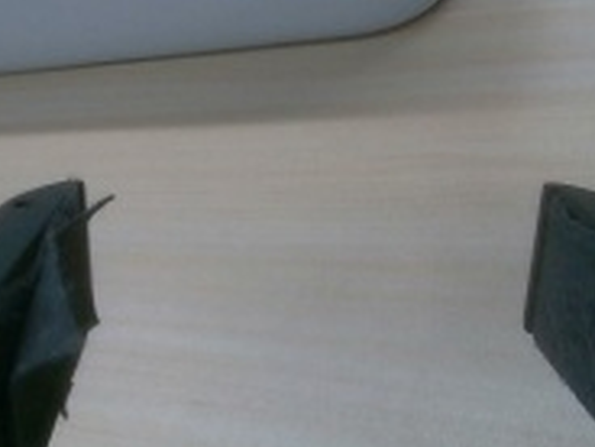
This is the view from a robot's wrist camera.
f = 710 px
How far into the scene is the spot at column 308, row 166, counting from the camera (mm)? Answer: 204 mm or so.
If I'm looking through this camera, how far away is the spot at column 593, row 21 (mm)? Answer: The spot at column 593, row 21 sits about 204 mm away.
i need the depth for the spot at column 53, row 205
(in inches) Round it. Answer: 3 in or so.
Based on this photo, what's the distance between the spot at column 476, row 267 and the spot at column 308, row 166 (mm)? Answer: Around 57 mm, point to point.
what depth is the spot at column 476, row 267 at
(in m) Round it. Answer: It's about 0.17 m away.
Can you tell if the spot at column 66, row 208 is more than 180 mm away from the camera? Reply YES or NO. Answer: NO
